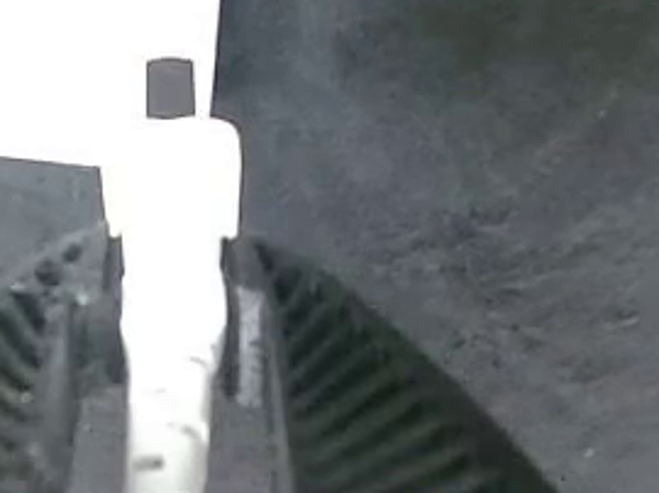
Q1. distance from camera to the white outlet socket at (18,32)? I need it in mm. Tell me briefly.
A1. Roughly 132 mm.

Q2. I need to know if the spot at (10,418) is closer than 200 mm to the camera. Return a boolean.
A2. True

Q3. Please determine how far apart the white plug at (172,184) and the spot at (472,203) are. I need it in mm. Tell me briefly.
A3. Around 63 mm.

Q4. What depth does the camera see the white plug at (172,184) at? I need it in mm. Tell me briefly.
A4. That's 122 mm.

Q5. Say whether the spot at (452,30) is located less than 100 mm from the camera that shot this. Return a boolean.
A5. False

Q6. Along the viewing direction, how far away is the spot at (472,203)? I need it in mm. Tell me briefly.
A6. That's 172 mm.

